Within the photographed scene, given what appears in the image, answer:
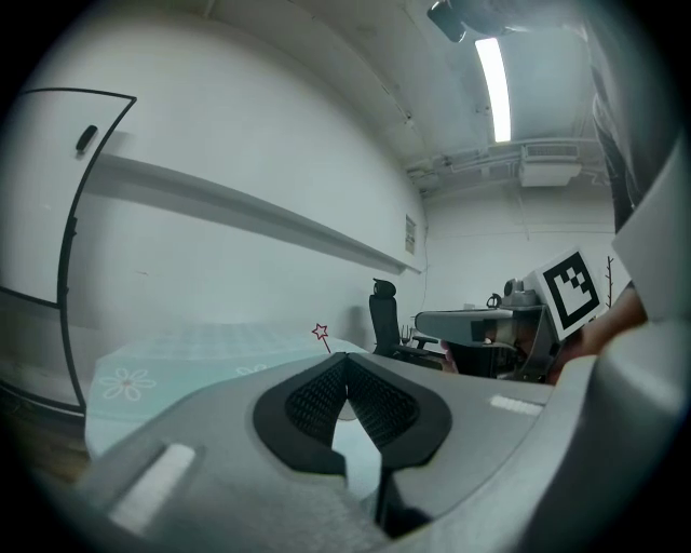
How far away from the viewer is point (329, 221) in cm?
119.6

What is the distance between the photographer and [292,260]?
44.88 inches

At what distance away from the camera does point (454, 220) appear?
2.591 meters

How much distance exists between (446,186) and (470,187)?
45.7 centimetres

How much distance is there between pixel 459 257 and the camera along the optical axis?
2.471 meters

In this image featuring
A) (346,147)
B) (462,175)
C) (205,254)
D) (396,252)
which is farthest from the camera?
(462,175)

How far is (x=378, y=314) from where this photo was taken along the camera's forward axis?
1310mm

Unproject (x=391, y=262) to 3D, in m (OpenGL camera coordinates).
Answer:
(0.640, 0.164, -2.238)

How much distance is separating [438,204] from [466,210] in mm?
558

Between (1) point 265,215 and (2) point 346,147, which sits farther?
(2) point 346,147

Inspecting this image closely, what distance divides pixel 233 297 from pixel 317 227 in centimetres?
75.8

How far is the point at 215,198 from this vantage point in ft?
2.408

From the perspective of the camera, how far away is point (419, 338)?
1.451m

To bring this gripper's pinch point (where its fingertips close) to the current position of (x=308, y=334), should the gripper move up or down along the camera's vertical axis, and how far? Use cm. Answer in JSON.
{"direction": "down", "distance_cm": 30.0}

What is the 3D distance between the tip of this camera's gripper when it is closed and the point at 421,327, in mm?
103

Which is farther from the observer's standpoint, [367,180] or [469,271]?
[469,271]

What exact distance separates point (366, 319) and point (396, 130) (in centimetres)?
243.5

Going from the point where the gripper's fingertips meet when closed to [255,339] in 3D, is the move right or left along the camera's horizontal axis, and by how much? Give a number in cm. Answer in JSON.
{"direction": "left", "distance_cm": 43.6}

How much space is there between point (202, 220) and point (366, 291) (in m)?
1.595

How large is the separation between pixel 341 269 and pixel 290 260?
52.7 centimetres

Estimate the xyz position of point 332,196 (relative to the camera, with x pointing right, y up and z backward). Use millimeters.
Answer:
(-109, 619, -1205)

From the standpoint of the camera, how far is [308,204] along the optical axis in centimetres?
104.7

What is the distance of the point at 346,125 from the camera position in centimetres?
131.7

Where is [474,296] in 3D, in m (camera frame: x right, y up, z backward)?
(2.076, -0.354, -2.222)

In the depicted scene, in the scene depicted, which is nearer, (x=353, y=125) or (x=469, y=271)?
(x=353, y=125)

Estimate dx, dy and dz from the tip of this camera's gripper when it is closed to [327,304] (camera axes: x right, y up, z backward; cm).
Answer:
(-16.6, -20.3, -128.7)

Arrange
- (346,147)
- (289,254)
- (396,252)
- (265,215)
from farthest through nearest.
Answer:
1. (396,252)
2. (346,147)
3. (289,254)
4. (265,215)
